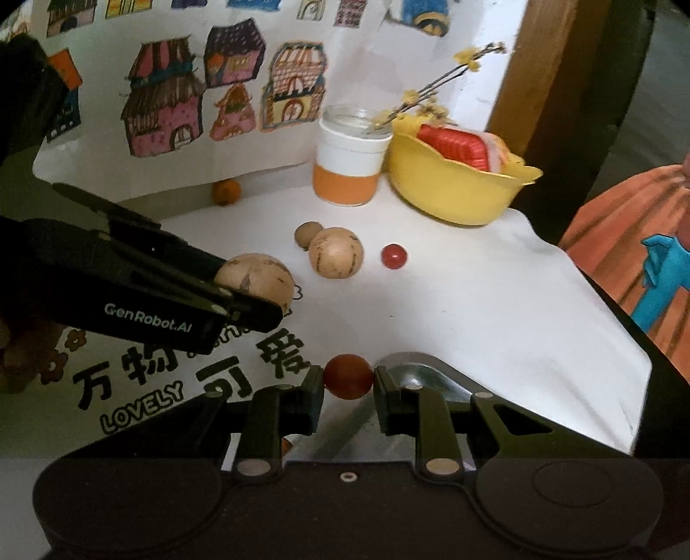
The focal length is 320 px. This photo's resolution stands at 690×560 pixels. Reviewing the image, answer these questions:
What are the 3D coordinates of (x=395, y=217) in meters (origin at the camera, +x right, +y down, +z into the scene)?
(0.057, -0.097, 0.378)

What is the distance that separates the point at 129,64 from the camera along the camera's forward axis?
16.1cm

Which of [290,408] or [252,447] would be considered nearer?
[252,447]

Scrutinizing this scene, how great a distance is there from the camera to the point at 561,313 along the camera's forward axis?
0.318m

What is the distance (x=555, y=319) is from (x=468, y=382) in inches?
7.06

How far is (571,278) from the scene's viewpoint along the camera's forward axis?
0.377 metres

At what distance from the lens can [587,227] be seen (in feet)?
1.768

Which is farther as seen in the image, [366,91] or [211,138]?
[366,91]

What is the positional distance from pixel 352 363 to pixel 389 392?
4.0 cm

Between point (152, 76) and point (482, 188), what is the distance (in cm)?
34.3

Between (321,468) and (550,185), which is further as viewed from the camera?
(550,185)

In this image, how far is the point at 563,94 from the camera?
36.2 centimetres

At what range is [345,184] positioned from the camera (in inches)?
13.54

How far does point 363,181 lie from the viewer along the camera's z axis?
1.134 feet

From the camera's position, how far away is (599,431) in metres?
0.207

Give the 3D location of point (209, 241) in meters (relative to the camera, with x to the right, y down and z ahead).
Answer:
(-0.132, -0.053, 0.283)

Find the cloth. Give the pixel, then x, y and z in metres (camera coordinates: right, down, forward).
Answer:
(453, 327), at (0.091, 0.026, 0.270)

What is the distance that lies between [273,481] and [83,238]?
10.6 centimetres
